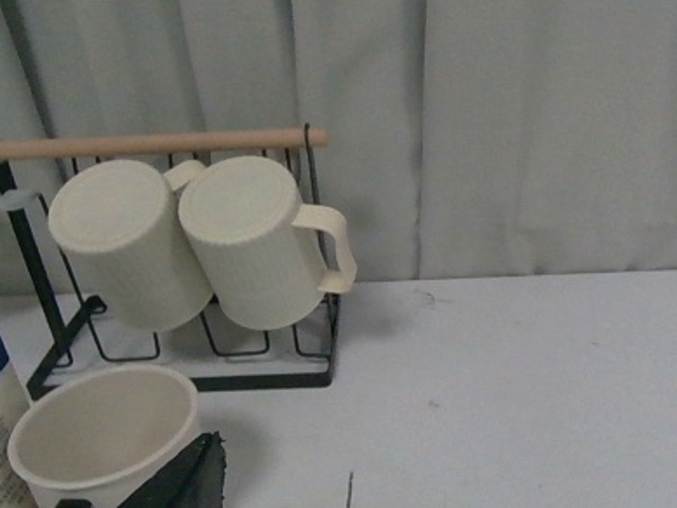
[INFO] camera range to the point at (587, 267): 61.5 cm.
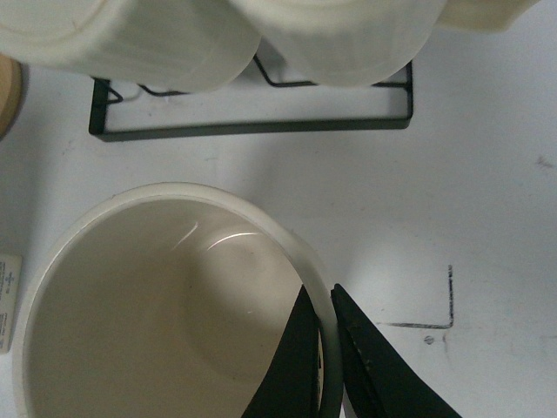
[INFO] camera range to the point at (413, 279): 20.3 cm.
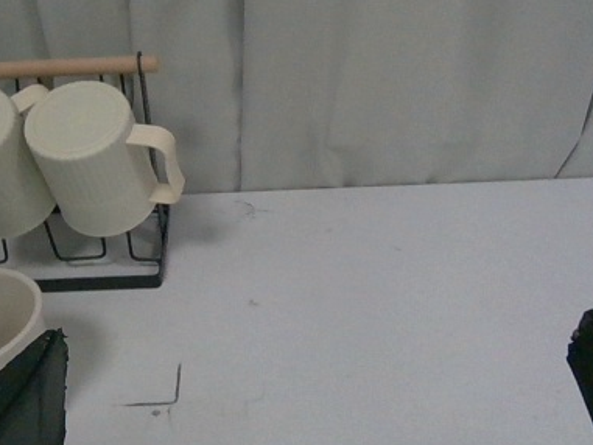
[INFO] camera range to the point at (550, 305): 50.5 cm.
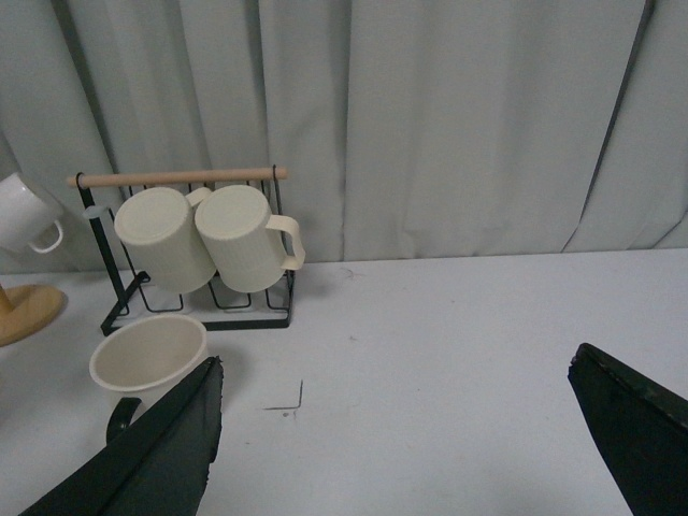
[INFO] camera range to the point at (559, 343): 47.7 cm.
